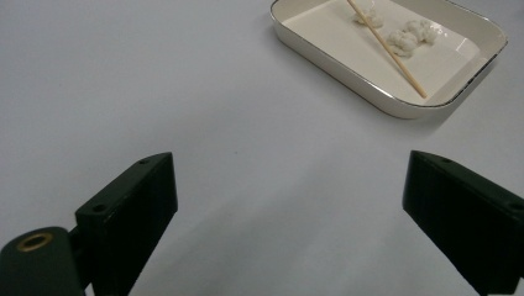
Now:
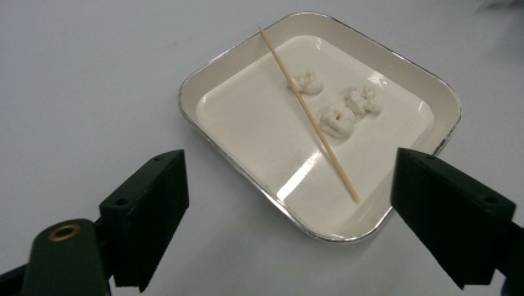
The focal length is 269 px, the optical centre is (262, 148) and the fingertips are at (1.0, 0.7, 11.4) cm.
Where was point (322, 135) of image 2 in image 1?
[391, 52]
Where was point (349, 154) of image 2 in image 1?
[412, 67]
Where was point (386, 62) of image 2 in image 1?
[436, 8]
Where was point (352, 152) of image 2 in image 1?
[415, 66]
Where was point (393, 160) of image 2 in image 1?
[446, 78]
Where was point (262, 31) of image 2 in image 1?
out of view
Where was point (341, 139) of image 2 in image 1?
[405, 57]
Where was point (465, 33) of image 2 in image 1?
out of view
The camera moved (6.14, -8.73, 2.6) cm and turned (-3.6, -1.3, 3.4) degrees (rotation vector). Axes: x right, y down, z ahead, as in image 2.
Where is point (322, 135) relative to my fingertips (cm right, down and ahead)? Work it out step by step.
Match in image 1: (391, 52)
Lens distortion: small
Corrected for the turn = (391, 52) rotated by (3.6, 1.3, -3.4) degrees = (395, 23)
Shift in y = 23 - 135 = -112 px
Pixels from centre = 23 - 148 = -125 px
Depth = (focal length × move down - pixels from centre × move ahead) / shift = (269 × (-8.73) - (-125) × 2.6) / (-112) = (-2348.37 - (-325)) / (-112) = -2023.37 / (-112) = 18.1 cm
Right of the camera = (x - centre x) × depth / focal length = (322 - 262) × 18.1 / 269 = 4.0 cm
Down from the camera = (y - centre y) × depth / focal length = (135 - 148) × 18.1 / 269 = -0.9 cm
From the fingertips = (right, down, depth) - fingertips = (4.0, -0.9, 18.1) - (1.0, 0.7, 11.4) = (3.0, -1.6, 6.7) cm
Between the fingers? no
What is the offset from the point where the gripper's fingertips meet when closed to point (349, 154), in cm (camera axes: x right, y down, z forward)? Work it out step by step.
Match in image 1: (412, 67)
Lens distortion: small
Corrected for the turn = (412, 67) rotated by (3.6, 1.3, -3.4) degrees = (418, 38)
Shift in y = 38 - 154 = -116 px
Pixels from centre = 38 - 148 = -110 px
Depth = (focal length × move down - pixels from centre × move ahead) / shift = (269 × (-8.73) - (-110) × 2.6) / (-116) = (-2348.37 - (-286)) / (-116) = -2062.37 / (-116) = 17.8 cm
Right of the camera = (x - centre x) × depth / focal length = (349 - 262) × 17.8 / 269 = 5.8 cm
Down from the camera = (y - centre y) × depth / focal length = (154 - 148) × 17.8 / 269 = 0.4 cm
From the fingertips = (right, down, depth) - fingertips = (5.8, 0.4, 17.8) - (1.0, 0.7, 11.4) = (4.8, -0.3, 6.4) cm
Between the fingers? no
